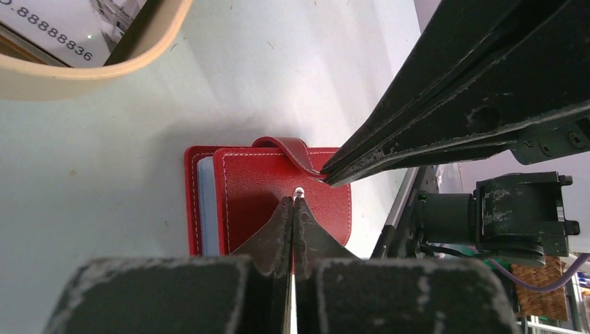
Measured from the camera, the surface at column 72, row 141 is 4 in away.
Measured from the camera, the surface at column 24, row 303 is 4 in away.
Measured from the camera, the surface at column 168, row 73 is 5 in away.
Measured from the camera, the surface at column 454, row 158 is 5 in away.
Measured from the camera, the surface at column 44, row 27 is 3 in away.
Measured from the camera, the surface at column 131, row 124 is 5 in away.
